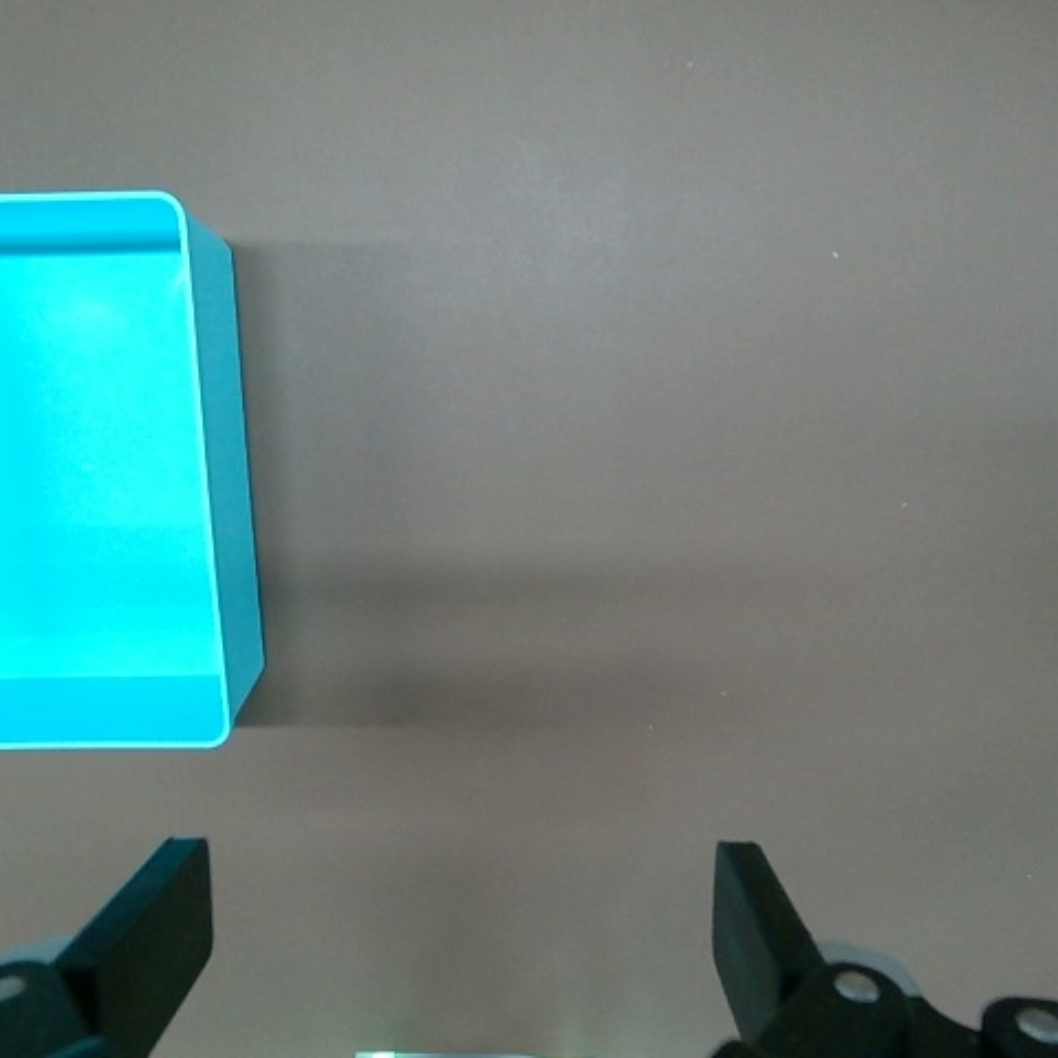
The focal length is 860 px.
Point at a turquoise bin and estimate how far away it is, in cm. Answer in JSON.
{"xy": [36, 583], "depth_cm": 60.5}
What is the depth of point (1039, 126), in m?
0.54
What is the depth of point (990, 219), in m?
0.55
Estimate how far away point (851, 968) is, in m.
0.11
